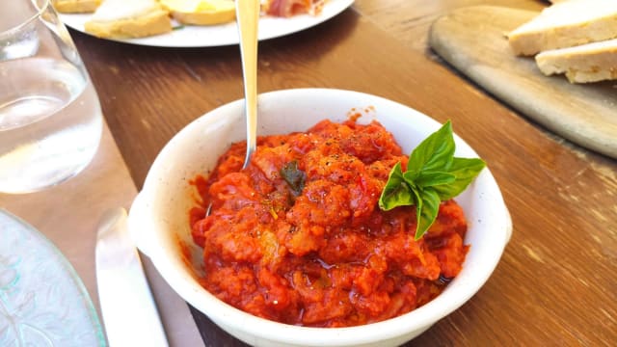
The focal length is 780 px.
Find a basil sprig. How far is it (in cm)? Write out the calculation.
Pixel: (429, 178)
Endpoints: (387, 210), (454, 145)
Size in pixels = √((454 - 387)² + (210 - 145)²) = 93 px
Physical size ≈ 4.1 cm
Distance = focal length × physical size / size in pixels = 780 × 4.1 / 93 = 34.4 cm
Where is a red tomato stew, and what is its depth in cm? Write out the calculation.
Pixel: (321, 231)
Endpoints: (194, 208), (464, 256)
Size in pixels = √((464 - 194)² + (256 - 208)²) = 274 px
Physical size ≈ 11.8 cm
Distance = focal length × physical size / size in pixels = 780 × 11.8 / 274 = 33.6 cm
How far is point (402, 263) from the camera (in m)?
0.33
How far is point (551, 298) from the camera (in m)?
0.38
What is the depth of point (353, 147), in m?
0.37
